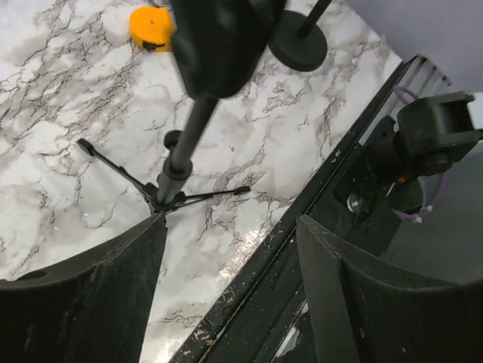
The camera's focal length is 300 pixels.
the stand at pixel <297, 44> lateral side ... right
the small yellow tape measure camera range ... 37.8 centimetres
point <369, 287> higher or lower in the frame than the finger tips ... lower
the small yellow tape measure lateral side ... left
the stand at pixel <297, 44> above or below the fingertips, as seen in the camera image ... above
